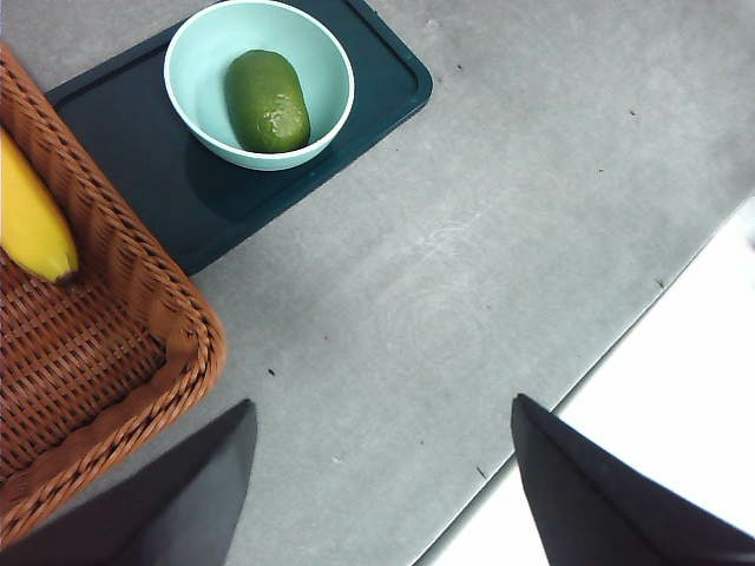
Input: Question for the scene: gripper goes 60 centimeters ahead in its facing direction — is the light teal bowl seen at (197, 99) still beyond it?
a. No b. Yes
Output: a. No
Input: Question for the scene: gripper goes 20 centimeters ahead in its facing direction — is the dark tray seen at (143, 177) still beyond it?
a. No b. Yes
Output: b. Yes
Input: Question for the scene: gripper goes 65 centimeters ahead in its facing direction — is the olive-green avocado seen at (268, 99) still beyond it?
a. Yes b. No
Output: b. No
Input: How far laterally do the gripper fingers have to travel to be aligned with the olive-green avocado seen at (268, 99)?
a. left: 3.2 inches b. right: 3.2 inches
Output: a. left: 3.2 inches
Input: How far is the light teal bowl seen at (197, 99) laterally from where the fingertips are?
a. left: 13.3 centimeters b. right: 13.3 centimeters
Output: a. left: 13.3 centimeters
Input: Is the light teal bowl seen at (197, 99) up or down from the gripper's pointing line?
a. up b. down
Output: a. up
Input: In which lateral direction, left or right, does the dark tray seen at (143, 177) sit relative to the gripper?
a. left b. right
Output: a. left
